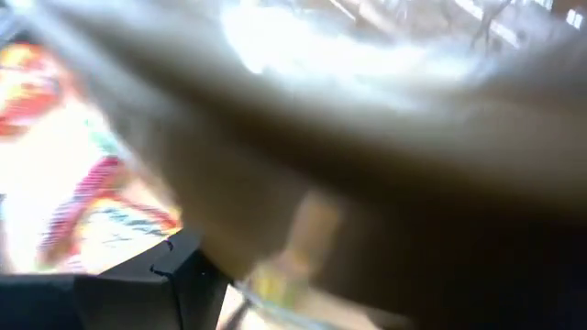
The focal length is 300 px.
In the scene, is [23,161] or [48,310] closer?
[48,310]

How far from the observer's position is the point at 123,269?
61 millimetres

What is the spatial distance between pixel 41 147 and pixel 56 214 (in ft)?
0.568

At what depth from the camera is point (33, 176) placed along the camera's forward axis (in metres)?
0.375

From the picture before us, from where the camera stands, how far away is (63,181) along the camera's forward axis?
32.1 cm

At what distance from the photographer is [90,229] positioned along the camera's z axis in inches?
10.76

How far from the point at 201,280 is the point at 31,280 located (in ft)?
0.134

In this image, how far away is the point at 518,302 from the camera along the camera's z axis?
0.183ft

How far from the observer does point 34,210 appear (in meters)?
0.322

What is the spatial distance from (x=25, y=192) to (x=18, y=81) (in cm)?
16.7

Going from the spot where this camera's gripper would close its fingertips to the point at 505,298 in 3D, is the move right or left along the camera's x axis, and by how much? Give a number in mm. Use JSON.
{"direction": "right", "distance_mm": 32}

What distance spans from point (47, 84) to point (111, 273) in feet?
1.641

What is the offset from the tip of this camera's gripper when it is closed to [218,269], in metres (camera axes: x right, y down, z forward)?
(-0.031, 0.010, -0.026)

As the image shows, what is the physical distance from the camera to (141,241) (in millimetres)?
241

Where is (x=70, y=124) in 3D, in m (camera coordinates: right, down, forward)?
(-0.306, -0.059, 0.405)

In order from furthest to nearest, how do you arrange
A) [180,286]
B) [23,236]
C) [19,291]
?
[23,236], [180,286], [19,291]

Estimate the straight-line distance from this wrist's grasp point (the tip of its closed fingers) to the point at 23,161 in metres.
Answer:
0.474

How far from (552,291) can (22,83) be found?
22.51 inches

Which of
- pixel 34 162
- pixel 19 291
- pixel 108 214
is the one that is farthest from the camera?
pixel 34 162

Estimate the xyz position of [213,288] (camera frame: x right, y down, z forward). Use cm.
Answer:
(-2.2, 3.3, 8.0)

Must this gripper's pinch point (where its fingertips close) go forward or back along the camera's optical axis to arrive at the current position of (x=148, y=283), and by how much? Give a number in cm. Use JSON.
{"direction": "back", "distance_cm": 5.6}

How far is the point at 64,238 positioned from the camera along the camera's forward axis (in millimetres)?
282

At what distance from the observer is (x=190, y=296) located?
0.066m

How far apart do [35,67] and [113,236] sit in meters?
0.345

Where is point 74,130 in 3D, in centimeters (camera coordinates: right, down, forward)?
(-29.3, -4.9, 39.6)

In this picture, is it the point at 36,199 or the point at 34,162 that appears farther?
the point at 34,162

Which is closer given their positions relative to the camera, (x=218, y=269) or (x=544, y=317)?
(x=544, y=317)
